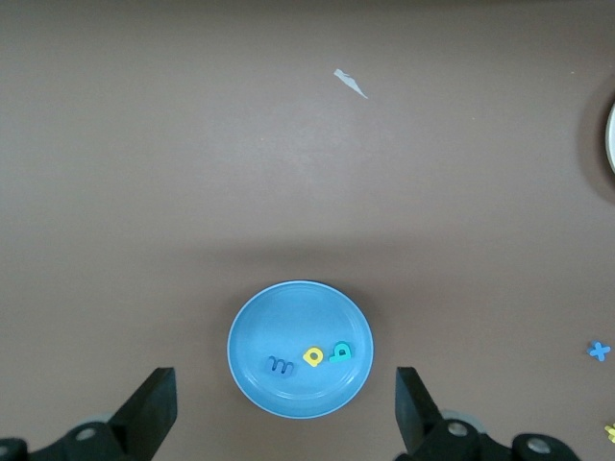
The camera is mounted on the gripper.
For the blue plate at x=300, y=350, the width is 19.7 cm.
The estimated distance from the blue plate at x=300, y=350 to the blue cross at x=599, y=351 is 42.8 cm.
